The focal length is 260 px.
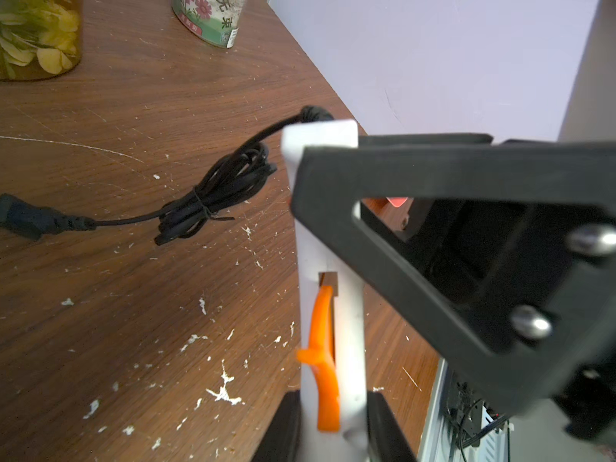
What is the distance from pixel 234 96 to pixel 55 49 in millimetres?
171

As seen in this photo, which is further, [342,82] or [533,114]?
[342,82]

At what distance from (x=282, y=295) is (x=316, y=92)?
41.6 centimetres

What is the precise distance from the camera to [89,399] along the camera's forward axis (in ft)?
0.507

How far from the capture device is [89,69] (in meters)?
0.263

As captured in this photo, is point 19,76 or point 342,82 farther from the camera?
point 342,82

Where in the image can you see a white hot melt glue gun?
(348, 280)

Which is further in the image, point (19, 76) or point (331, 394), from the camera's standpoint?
point (19, 76)

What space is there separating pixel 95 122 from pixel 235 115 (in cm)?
14.9

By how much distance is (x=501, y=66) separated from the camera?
43.7 centimetres

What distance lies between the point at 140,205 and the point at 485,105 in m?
0.556

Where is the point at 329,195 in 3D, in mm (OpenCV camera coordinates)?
(5, -8, 61)

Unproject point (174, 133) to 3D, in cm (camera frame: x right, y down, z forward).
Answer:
(-13.4, -9.0, 28.0)

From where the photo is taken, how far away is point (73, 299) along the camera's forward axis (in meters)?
0.174

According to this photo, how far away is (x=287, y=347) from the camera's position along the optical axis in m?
0.236

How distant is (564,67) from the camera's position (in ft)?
1.295

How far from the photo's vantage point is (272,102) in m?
0.413

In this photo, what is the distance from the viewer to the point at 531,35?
15.94 inches
